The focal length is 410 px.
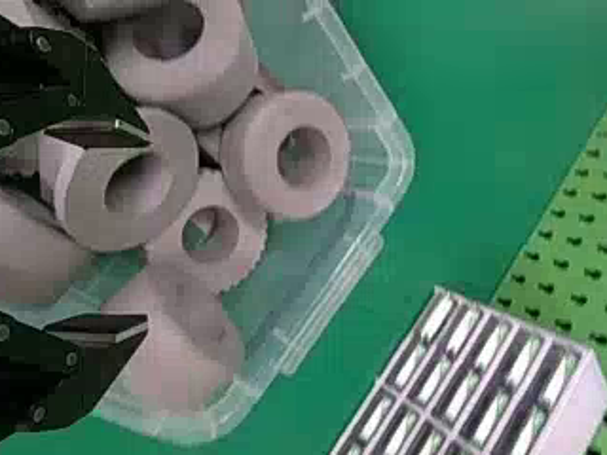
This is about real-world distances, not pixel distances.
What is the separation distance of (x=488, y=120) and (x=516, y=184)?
14.8 centimetres

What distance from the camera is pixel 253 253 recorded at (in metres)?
0.367

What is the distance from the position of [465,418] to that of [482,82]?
0.456m

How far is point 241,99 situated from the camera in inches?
11.59

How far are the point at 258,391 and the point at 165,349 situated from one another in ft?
0.295

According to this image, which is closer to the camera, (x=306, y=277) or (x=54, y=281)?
(x=54, y=281)

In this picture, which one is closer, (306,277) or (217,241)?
(306,277)

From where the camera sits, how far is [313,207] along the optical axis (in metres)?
0.329

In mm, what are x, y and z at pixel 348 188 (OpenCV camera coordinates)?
(40, -35, 367)

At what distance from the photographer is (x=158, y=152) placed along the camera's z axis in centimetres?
26.7

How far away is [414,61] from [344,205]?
0.834ft

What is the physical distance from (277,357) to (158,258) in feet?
0.389

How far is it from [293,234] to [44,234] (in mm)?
200

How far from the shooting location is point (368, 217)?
33.0 centimetres

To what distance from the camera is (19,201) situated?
261 millimetres

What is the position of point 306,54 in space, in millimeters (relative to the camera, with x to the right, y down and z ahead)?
(2, -125, 295)

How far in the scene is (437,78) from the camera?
52.9cm

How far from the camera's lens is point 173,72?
26.3 cm

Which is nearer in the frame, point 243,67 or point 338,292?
point 243,67

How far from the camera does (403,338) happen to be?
1.980 ft

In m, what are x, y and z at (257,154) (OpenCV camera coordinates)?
(-0.033, -0.052, 0.292)

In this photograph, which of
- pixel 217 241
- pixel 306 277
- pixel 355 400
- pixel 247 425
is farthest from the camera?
pixel 355 400

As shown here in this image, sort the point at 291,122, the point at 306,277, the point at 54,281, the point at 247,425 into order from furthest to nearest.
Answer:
the point at 247,425 > the point at 306,277 > the point at 291,122 > the point at 54,281
